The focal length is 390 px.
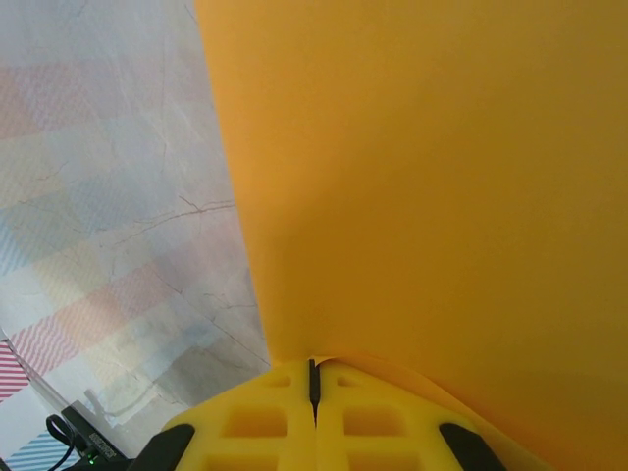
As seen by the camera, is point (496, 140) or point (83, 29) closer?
point (496, 140)

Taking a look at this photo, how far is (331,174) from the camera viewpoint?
6.6 centimetres

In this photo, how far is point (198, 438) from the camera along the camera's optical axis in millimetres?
60

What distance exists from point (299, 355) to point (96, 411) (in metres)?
0.33

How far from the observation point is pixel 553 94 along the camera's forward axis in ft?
0.14

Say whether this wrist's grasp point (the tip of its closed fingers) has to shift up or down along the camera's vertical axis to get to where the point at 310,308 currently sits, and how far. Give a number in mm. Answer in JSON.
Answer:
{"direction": "up", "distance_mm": 19}

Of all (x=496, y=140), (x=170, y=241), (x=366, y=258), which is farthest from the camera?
(x=170, y=241)

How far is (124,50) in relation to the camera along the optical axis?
0.09 metres

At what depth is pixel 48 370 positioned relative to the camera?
40.9cm

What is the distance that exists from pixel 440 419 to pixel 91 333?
21.8cm

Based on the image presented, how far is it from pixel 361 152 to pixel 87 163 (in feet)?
0.34

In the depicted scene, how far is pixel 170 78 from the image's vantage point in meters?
0.08

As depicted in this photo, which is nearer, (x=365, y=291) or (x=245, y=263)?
(x=365, y=291)

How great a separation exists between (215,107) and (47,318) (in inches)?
11.22

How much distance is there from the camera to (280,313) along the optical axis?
0.09m

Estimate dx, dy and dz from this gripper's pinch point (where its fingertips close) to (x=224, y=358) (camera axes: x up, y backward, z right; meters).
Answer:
(-0.005, -0.034, -0.030)

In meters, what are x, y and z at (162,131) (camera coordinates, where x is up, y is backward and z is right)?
(0.025, -0.092, -0.035)

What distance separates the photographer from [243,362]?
119 mm

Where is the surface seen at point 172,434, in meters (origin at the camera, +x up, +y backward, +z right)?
(-0.031, -0.061, -0.022)

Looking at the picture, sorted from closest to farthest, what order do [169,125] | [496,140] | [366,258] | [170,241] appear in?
[496,140] < [366,258] < [169,125] < [170,241]

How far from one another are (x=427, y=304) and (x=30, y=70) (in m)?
0.14

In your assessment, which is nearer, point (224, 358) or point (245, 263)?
point (245, 263)

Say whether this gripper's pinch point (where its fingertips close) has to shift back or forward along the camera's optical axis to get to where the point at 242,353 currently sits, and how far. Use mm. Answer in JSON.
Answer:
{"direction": "forward", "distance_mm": 24}

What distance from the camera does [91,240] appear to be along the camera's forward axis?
0.505ft

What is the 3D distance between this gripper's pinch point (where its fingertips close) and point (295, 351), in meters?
0.009

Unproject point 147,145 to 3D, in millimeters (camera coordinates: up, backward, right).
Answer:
(23, -99, -42)
